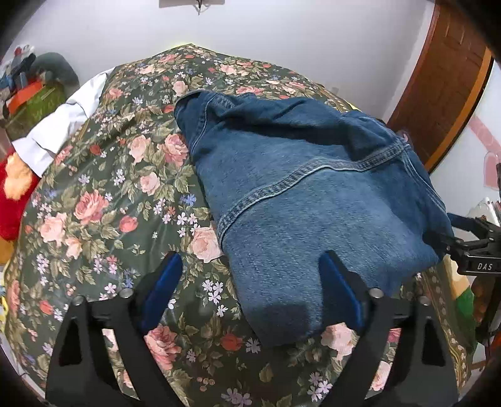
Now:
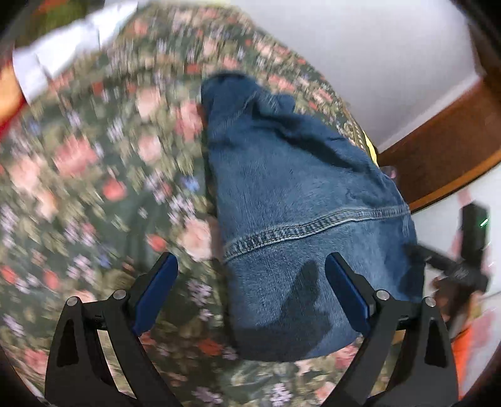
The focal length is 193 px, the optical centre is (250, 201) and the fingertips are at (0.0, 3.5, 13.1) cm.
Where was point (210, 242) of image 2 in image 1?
[217, 241]
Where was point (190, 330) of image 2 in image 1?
[211, 329]
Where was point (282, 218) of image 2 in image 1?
[255, 185]
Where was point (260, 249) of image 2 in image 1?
[240, 216]
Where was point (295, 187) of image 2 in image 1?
[261, 155]
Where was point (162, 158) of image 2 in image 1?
[162, 187]
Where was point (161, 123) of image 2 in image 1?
[154, 160]
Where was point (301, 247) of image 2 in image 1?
[277, 202]
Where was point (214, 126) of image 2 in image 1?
[191, 142]
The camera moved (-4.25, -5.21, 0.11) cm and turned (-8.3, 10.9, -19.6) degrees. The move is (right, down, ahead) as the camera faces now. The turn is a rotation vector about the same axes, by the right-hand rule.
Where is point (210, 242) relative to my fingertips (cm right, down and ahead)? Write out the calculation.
Match in image 1: (217, 241)
Lens distortion: small
With the camera's turn undone = (217, 241) rotated by (8.3, -10.9, 19.6) degrees = (171, 194)
Disparity in y = 194 - 242 = -48 px
Pixels from centre = 194 - 201 = -7 px
Depth = (focal length × move down - pixels from centre × move ahead) / disparity = (193 × (-5.21) - (-7) × 0.11) / (-48) = (-1005.53 - (-0.77)) / (-48) = -1004.76 / (-48) = 20.9 cm
Right of the camera ≈ -4.5 cm
Down from the camera ≈ 4.6 cm
From the fingertips = (right, down, depth) - fingertips = (-4.5, 4.6, 20.9) - (0.0, 3.5, 13.1) = (-4.5, 1.1, 7.8) cm
Between the fingers? no
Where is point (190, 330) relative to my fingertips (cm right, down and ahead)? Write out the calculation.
Match in image 1: (211, 329)
Lens distortion: too large to triangulate
Depth ≈ 15.5 cm
Right of the camera ≈ -6.1 cm
Down from the camera ≈ 13.0 cm
From the fingertips = (right, down, depth) - fingertips = (-6.1, 13.0, 15.5) - (0.0, 3.5, 13.1) = (-6.1, 9.5, 2.4) cm
Between the fingers? no
